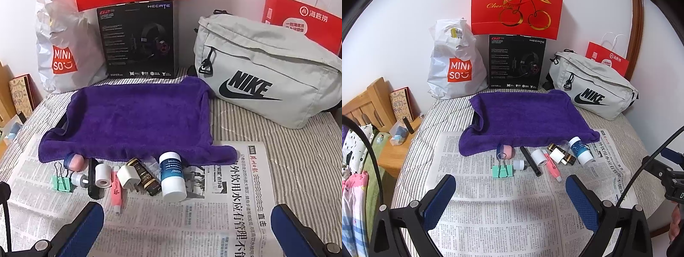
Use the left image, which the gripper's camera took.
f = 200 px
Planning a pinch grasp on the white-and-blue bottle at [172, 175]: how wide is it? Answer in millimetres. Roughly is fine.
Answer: ~36 millimeters
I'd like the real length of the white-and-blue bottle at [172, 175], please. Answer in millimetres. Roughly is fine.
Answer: ~82 millimeters
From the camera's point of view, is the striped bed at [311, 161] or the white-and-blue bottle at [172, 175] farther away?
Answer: The striped bed
